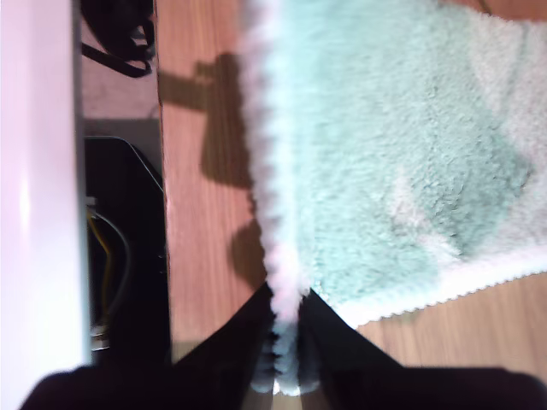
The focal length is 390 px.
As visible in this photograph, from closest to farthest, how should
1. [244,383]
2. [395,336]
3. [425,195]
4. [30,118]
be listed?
[244,383]
[30,118]
[395,336]
[425,195]

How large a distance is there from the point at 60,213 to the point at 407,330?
0.158m

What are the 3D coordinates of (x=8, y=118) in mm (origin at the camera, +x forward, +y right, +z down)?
(151, -105, -35)

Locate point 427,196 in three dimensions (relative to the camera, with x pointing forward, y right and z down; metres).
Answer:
(0.203, 0.078, -0.006)

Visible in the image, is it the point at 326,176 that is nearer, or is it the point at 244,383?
the point at 244,383

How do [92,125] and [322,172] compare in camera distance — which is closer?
[322,172]

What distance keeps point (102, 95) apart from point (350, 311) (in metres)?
0.938

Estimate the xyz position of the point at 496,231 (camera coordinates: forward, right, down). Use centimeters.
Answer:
(20.8, 11.6, 1.3)

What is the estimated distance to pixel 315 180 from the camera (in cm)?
18.5

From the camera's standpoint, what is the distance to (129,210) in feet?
2.559

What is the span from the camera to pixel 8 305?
14.1cm

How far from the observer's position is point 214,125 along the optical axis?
17.4 cm

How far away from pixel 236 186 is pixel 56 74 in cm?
8.7

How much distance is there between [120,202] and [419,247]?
2.293 ft

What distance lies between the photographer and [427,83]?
210mm

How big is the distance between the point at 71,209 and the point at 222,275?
0.217 ft

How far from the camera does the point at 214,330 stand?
15.9 cm

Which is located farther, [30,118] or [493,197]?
[493,197]

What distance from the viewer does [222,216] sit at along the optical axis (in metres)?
0.168

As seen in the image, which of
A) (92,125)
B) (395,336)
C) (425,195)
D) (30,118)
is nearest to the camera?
(30,118)

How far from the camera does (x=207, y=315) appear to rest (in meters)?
0.159

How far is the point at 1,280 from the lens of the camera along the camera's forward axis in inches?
5.55

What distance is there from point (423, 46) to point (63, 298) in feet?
0.692
